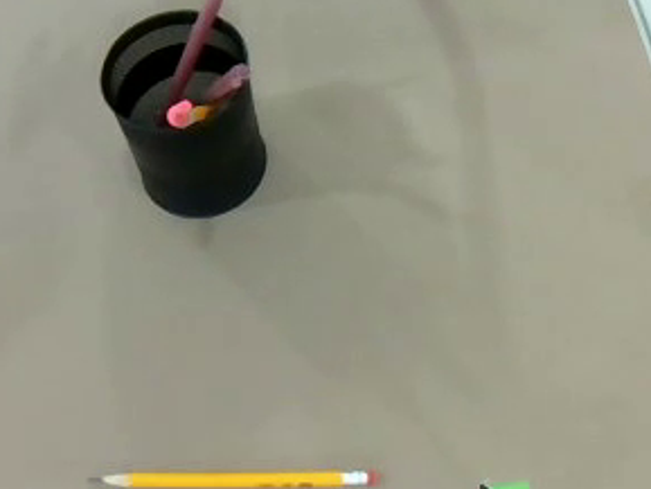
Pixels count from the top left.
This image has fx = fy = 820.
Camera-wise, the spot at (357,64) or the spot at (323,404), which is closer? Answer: The spot at (323,404).
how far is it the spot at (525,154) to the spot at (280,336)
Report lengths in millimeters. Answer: Roughly 199mm.
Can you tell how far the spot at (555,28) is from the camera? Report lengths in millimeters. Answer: Roughly 565mm.
